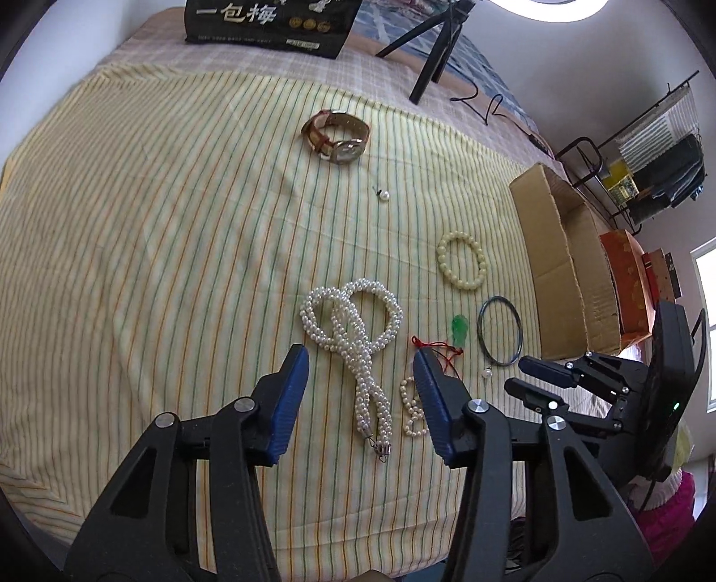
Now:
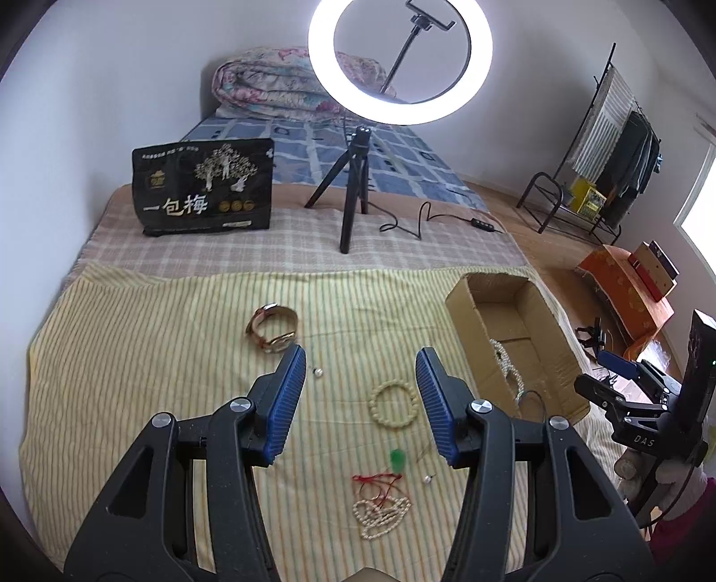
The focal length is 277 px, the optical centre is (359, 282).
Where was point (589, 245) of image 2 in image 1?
[607, 226]
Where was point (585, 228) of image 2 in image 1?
[608, 209]
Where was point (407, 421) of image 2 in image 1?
[473, 284]
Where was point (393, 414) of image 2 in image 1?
[459, 272]
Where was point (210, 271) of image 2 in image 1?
[263, 73]
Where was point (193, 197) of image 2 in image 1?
[260, 7]
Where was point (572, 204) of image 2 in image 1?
[606, 180]
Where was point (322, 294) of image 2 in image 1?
[393, 125]
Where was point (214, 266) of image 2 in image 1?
[269, 71]
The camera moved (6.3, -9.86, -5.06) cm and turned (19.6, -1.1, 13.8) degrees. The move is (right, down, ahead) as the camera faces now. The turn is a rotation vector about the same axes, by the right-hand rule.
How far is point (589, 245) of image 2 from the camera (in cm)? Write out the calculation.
In image 1: (607, 226)
Lens distortion: too large to triangulate
Depth ~ 199.1 cm
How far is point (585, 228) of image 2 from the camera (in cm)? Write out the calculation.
In image 1: (608, 209)
Lens distortion: too large to triangulate
Depth ~ 220.5 cm
